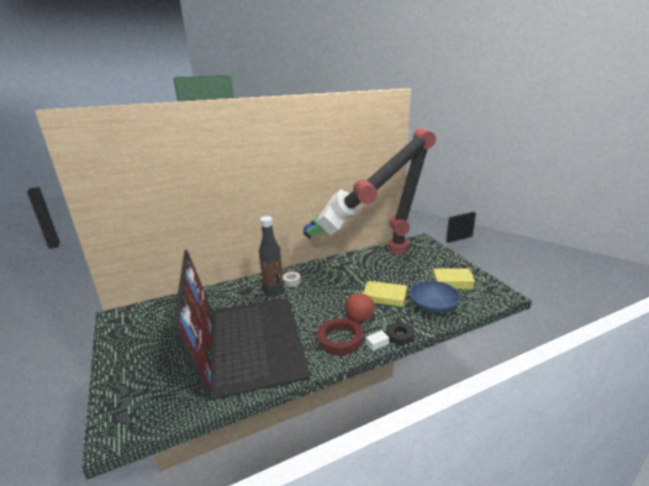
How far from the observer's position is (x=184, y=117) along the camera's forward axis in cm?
116.6

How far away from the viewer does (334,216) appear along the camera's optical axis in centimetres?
114.6

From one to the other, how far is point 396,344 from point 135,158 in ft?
2.879

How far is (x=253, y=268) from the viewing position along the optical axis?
145.3cm

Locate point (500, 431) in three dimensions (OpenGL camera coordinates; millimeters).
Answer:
(226, -242, -498)

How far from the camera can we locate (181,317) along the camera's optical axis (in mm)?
780

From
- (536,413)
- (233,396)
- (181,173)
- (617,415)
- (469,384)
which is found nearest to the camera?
(469,384)

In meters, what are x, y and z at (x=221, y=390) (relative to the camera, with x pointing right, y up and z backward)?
(-0.211, -0.303, -0.836)

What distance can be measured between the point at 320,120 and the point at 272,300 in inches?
24.35

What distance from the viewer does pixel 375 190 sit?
41.92 inches

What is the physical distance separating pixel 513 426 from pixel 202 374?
0.573 metres

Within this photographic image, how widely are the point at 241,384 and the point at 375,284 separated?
469mm

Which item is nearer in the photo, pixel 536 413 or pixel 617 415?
pixel 536 413

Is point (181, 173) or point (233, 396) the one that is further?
point (181, 173)

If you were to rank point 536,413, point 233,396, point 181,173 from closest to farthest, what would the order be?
point 536,413 → point 233,396 → point 181,173

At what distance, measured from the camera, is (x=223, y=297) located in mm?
1160

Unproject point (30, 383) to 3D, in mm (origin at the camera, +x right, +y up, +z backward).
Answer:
(-1490, -712, -2133)

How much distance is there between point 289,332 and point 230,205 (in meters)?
0.526

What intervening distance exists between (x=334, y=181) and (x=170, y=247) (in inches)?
23.30

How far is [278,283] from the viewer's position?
1.140 metres

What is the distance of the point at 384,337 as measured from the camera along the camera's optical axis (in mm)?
944

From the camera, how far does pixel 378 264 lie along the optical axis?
1.300 meters
